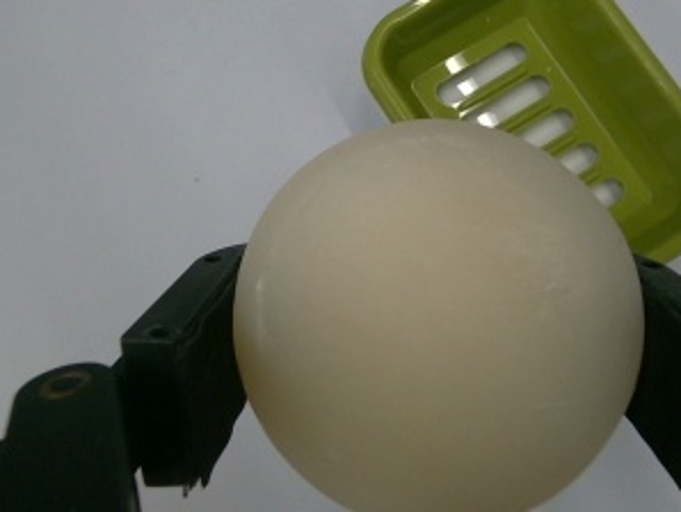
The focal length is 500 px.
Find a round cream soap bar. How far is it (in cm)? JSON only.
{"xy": [439, 312], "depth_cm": 7.0}
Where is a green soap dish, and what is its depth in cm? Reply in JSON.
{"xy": [515, 53], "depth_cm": 20.5}
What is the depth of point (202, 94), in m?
0.22
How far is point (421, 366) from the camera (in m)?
0.07
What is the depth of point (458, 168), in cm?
7.3
